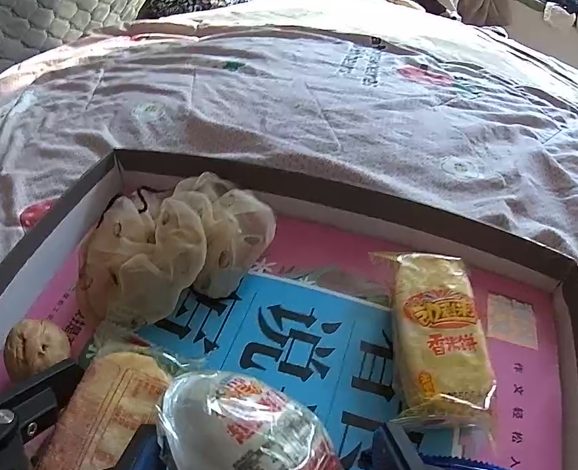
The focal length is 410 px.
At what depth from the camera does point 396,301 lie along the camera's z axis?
175 millimetres

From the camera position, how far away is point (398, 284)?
0.593 feet

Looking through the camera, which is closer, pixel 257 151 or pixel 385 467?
pixel 385 467

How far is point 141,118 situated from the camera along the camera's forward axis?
13.49 inches

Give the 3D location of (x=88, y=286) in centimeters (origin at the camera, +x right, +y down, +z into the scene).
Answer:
(-9.7, 2.2, 17.9)

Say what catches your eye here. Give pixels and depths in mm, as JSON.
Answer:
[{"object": "yellow rice-cracker packet", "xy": [439, 349], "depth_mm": 154}, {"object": "orange-wrapped packet", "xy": [104, 424], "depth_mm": 121}]

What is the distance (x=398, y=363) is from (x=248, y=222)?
0.308ft

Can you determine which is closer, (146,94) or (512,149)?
(512,149)

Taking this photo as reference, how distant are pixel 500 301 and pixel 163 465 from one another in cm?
19.3

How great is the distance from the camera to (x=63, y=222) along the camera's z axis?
0.217 m

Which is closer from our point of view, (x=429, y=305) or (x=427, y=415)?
(x=427, y=415)

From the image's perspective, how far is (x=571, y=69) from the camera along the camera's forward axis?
99.2 cm

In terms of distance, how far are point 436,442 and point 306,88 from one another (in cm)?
34.5

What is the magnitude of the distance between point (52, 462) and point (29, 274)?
0.122 metres

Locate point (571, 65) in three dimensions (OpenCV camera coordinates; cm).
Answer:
(170.0, -115.8, 188.2)

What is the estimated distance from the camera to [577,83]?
807mm

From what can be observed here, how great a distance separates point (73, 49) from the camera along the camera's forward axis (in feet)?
1.814

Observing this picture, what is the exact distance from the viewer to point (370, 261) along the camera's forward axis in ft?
0.725
